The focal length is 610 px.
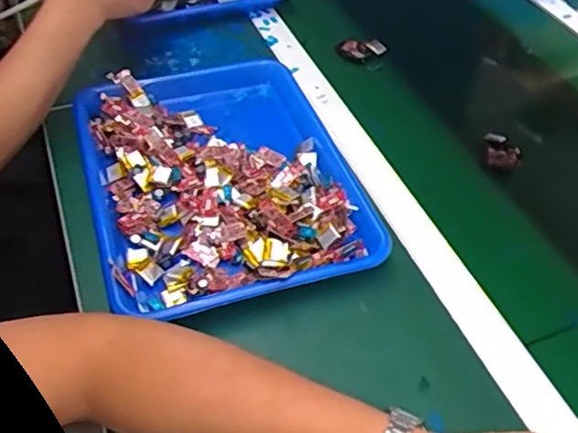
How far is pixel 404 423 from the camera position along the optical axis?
0.397 metres

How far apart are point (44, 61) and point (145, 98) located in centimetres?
12.4

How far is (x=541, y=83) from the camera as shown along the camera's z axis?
120.1cm

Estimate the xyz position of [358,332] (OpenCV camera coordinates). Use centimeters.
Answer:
(5.8, 9.7, 51.2)

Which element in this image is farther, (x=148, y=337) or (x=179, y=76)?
(x=179, y=76)

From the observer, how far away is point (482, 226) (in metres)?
0.604

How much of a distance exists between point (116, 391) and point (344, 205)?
25.4 cm

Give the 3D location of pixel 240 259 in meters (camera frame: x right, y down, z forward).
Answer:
(-0.043, 0.039, 0.547)

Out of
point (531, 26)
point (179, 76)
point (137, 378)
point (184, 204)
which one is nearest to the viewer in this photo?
point (137, 378)

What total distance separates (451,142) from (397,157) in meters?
0.060

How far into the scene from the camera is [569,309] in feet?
1.759

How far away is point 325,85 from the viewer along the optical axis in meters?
0.744

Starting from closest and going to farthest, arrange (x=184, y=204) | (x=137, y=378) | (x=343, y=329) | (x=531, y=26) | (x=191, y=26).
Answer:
1. (x=137, y=378)
2. (x=343, y=329)
3. (x=184, y=204)
4. (x=191, y=26)
5. (x=531, y=26)

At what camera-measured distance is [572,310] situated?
53.5cm

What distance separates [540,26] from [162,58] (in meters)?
0.728

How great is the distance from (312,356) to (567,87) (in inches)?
37.91

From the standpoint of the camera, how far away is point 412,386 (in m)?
0.486

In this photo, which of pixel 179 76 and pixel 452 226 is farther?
pixel 179 76

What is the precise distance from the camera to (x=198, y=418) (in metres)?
0.402

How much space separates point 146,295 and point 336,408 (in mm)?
206

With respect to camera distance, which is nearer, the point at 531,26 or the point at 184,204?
the point at 184,204

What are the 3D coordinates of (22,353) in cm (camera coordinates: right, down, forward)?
(-16.9, 8.7, 39.0)

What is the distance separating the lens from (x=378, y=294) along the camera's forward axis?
52.8cm
